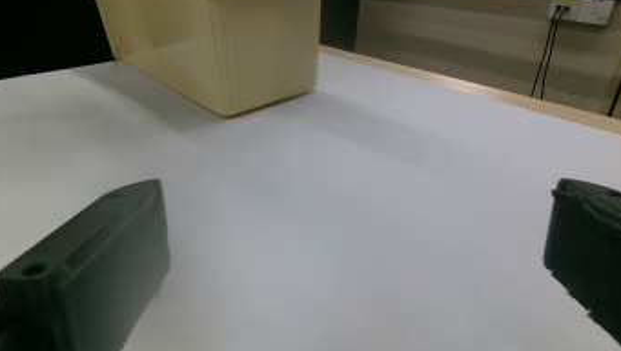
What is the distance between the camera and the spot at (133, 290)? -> 7.7 centimeters.
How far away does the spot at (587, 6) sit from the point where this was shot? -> 117.3 centimeters.
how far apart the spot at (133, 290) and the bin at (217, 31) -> 32.4 centimeters.
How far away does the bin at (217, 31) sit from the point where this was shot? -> 35.8 centimeters.
